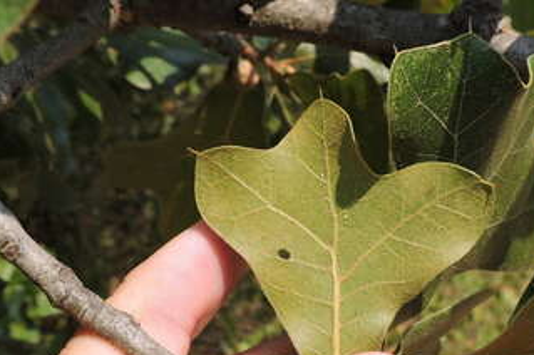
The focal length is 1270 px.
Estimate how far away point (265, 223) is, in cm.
18.6
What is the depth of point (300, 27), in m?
0.190
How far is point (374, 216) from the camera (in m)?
0.181
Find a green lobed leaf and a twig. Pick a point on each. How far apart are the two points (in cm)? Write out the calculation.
Green lobed leaf: at (337, 228), depth ≈ 18.3 cm
Twig: at (51, 268), depth ≈ 17.8 cm
Gap in the image plane ≈ 4.1 cm
Depth gap = 18.3 − 17.8 = 0.5 cm
Straight-line distance = √(gap in the image plane² + depth gap²) = √(4.1² + 0.5²) = 4.1 cm
